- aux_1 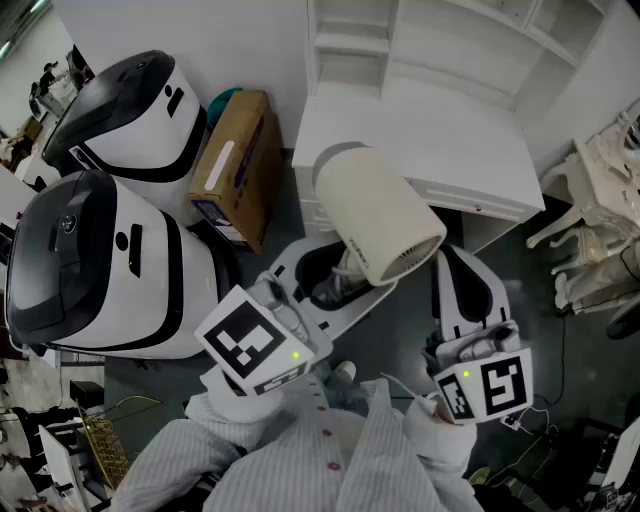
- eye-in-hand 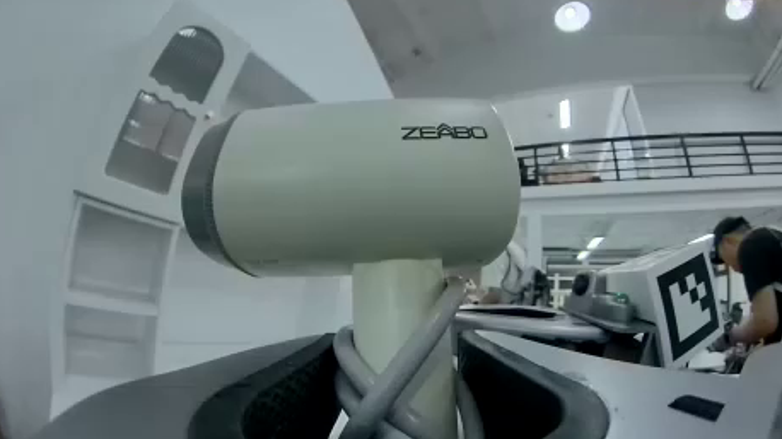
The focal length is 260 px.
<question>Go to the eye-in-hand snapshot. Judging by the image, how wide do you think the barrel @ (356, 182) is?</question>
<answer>5.5 cm</answer>
